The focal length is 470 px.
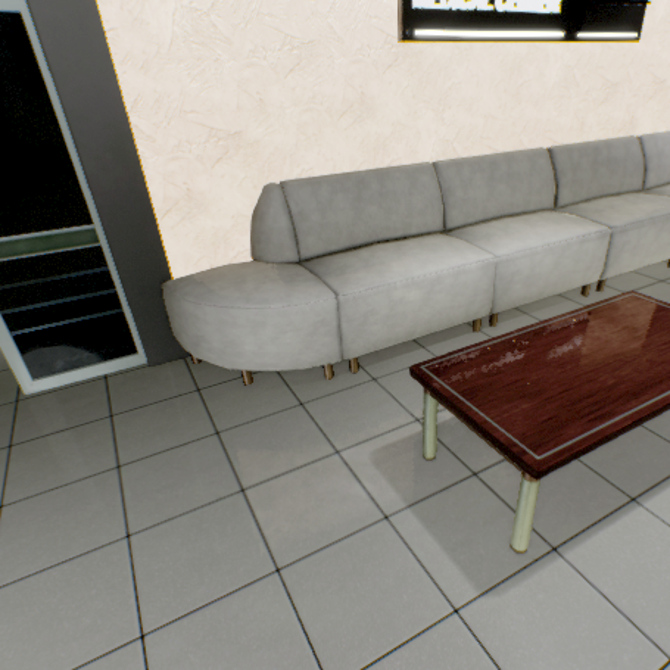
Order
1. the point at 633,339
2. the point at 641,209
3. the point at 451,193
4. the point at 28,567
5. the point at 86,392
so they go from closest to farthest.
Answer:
the point at 28,567 < the point at 633,339 < the point at 86,392 < the point at 451,193 < the point at 641,209

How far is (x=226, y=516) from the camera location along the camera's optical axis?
7.02 ft

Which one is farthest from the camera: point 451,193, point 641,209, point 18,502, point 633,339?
point 641,209

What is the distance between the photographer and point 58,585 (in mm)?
1924

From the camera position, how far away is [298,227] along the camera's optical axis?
10.4ft

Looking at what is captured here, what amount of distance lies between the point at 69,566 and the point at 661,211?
477 cm

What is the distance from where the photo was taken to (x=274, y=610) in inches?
67.4

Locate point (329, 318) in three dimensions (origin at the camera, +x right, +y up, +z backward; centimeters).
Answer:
(-2, 9, -281)

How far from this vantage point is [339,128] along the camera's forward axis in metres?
3.33

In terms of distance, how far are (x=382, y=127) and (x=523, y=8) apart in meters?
1.35

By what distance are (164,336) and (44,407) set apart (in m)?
0.80

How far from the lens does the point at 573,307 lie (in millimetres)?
3712

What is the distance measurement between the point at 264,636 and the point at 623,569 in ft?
4.52

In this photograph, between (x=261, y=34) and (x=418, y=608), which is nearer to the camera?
(x=418, y=608)

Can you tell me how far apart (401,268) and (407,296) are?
0.19 meters

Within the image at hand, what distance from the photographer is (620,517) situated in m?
1.88

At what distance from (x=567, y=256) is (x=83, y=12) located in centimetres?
330

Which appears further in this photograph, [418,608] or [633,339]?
[633,339]

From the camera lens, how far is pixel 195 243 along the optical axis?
10.6ft

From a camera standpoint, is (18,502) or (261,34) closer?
(18,502)

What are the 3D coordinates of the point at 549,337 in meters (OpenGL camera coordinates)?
(1.08, -0.02, -2.25)

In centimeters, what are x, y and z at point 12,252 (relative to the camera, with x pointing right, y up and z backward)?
(-180, 45, -291)

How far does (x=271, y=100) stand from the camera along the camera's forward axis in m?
3.09
